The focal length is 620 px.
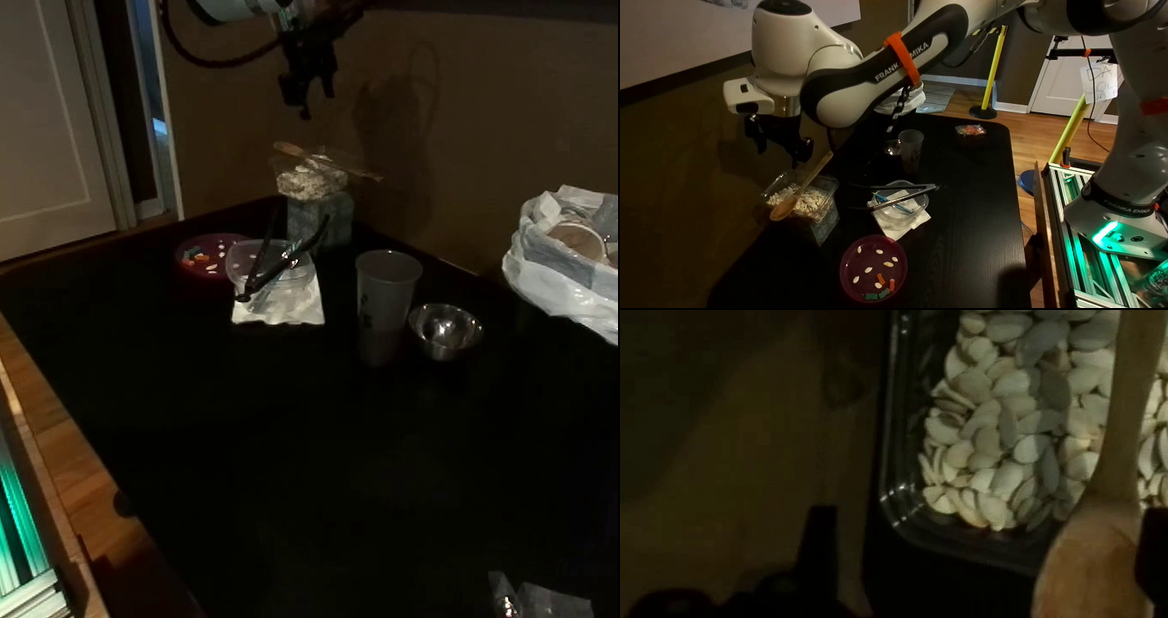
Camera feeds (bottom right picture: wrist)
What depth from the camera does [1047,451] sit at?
0.29m

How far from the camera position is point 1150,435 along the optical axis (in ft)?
0.93

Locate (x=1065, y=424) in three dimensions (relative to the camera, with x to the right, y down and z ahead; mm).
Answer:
(78, -18, 284)

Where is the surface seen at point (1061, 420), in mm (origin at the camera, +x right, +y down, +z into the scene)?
(76, -20, 284)

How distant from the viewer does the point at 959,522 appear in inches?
11.98

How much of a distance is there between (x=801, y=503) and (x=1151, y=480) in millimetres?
240

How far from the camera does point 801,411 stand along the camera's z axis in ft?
1.35

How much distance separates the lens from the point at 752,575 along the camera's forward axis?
418 millimetres

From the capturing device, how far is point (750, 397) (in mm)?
372

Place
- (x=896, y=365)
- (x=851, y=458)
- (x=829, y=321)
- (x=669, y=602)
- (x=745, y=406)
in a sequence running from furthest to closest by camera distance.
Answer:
(x=851, y=458) > (x=829, y=321) > (x=745, y=406) > (x=896, y=365) > (x=669, y=602)

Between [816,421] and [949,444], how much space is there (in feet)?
0.51

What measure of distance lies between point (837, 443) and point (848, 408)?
0.03 meters

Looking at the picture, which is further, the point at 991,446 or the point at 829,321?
the point at 829,321

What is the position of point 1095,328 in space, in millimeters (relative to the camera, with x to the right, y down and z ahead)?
(91, -61, 284)

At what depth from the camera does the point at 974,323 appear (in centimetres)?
29.4

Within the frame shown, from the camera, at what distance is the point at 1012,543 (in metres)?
0.30

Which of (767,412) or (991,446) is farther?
(767,412)

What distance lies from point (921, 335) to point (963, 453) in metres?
0.06

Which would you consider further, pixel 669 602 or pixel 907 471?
pixel 907 471

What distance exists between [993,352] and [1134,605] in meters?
0.15

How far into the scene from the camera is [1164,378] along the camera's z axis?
286mm

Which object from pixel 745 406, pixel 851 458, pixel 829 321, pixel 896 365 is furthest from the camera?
pixel 851 458

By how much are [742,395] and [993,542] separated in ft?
0.57
